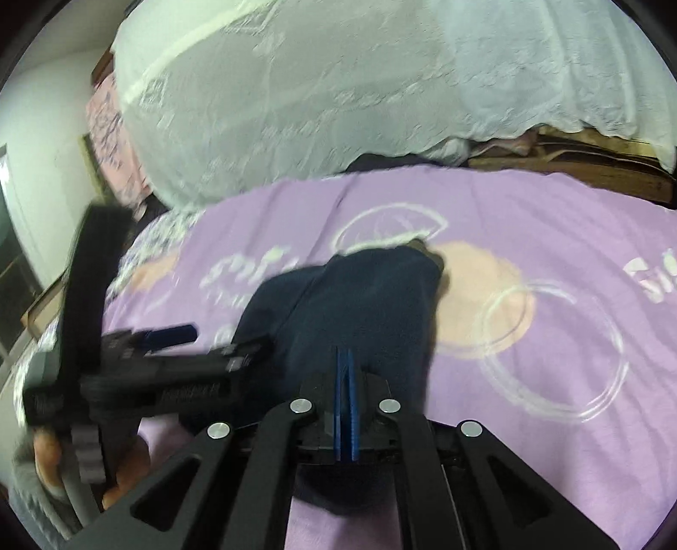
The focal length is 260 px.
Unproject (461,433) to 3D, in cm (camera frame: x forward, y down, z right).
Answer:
(6.0, 4.5, 3.5)

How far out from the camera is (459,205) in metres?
0.347

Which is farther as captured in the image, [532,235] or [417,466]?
[532,235]

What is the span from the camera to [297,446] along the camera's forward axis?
2.49 inches

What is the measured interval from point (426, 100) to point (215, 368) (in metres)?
0.632

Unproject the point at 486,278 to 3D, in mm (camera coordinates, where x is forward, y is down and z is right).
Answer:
(233, 2, 147)

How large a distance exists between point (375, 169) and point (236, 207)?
1.165 feet

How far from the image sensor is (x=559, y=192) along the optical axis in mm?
272

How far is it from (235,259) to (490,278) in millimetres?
349

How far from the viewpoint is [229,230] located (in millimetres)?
509

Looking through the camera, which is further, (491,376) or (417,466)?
(491,376)

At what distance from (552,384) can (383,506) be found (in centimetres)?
13.3

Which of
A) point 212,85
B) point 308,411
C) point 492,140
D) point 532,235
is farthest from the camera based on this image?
point 212,85

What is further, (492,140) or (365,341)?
(492,140)

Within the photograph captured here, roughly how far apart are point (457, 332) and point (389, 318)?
6.5 centimetres

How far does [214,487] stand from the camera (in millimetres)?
42

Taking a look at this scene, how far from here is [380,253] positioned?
9.27 inches

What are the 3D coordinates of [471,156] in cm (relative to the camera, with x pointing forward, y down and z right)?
(52.4, -28.7, 31.5)

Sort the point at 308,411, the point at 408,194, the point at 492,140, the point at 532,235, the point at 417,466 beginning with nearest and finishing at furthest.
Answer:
the point at 417,466 < the point at 308,411 < the point at 532,235 < the point at 408,194 < the point at 492,140

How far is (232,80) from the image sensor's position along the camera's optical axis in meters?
0.550

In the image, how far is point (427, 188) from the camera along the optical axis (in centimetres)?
40.3

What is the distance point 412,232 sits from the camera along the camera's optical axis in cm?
34.4

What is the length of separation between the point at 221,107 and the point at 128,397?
0.806 metres
